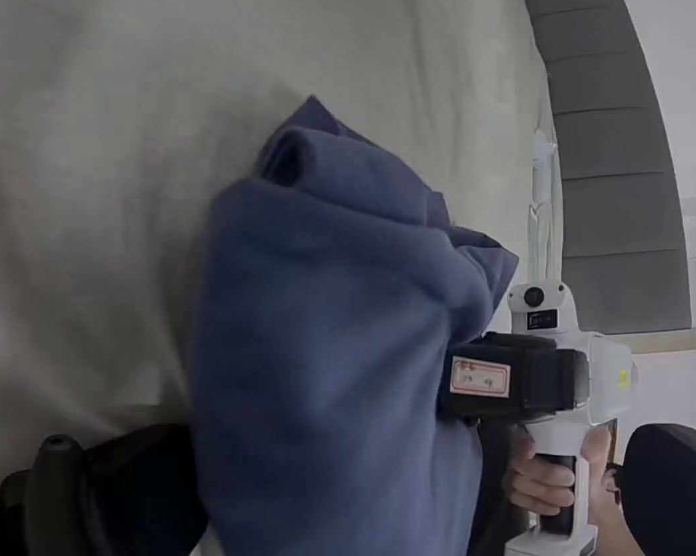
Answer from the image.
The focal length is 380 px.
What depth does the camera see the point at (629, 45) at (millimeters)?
574 mm
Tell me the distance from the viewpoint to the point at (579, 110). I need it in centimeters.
64.8 cm
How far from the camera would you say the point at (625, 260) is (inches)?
24.7 in
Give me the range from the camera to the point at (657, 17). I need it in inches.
37.7 in
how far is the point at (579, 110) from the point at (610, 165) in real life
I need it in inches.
5.5 in
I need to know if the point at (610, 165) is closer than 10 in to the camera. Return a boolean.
false
